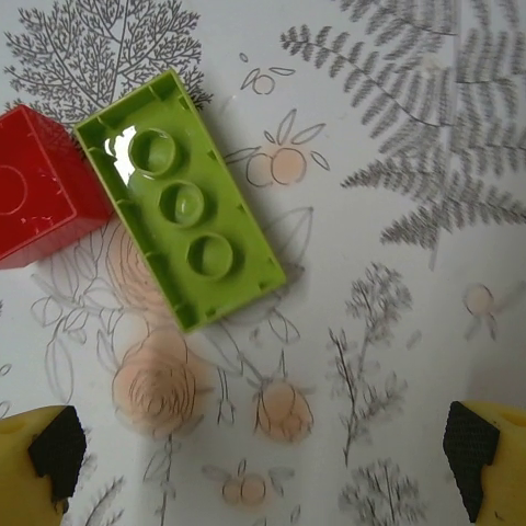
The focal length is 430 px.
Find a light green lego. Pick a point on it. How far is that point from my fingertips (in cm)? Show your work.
Where the fingertips would meet: at (265, 425), depth ≈ 9.3 cm
Light green lego: at (148, 145), depth ≈ 11.7 cm
Forward = object depth − fingertip depth = 11.7 − 9.3 = 2.4 cm
Right of the fingertips ≈ -3.2 cm
Down from the fingertips ≈ -6.8 cm
Straight-line distance = √(forward² + right² + down²) = √(2.4² + (-3.2)² + (-6.8)²) = 7.9 cm
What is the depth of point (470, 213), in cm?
12.1
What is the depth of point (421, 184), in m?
0.121
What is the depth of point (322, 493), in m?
0.128
